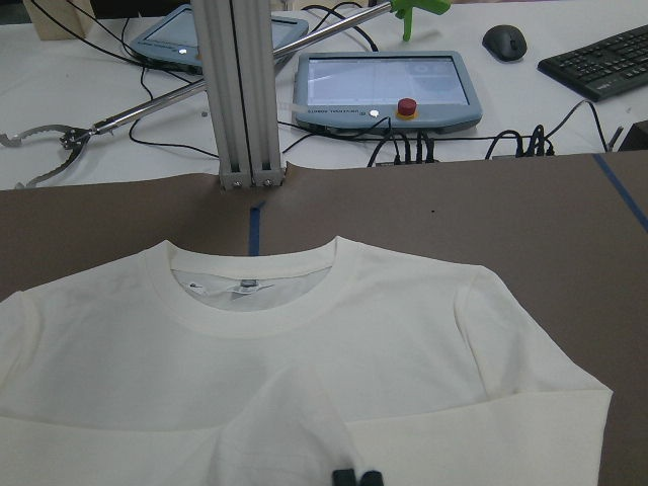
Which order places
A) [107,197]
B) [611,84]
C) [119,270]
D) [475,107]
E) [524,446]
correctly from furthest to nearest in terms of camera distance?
[611,84] > [475,107] > [107,197] > [119,270] > [524,446]

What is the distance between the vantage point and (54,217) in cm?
48.6

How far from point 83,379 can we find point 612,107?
887mm

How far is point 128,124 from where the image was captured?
2.549ft

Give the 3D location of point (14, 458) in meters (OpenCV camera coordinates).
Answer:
(-0.216, 0.148, 0.325)

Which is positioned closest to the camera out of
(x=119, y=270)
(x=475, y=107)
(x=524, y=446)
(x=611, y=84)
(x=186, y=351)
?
(x=524, y=446)

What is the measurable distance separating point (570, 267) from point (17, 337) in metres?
0.492

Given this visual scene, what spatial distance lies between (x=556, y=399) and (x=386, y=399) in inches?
5.09

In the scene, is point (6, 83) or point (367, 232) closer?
point (367, 232)

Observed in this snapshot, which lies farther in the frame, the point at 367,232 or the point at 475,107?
the point at 475,107

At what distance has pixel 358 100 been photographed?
779 millimetres

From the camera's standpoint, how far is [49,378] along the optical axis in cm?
36.6

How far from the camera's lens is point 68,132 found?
727mm

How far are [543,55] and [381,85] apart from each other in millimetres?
377

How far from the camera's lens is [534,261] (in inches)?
17.65

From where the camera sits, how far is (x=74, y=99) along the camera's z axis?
830mm

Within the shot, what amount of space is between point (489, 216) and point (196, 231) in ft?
0.985

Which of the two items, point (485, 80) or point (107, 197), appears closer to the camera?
point (107, 197)

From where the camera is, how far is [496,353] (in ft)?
1.254

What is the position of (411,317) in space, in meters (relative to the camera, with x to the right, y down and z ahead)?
(0.075, 0.062, 0.406)

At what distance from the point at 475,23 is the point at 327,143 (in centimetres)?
54.2

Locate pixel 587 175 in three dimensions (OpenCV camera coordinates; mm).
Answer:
(298, -79, 533)

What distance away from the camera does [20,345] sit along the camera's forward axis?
15.15 inches
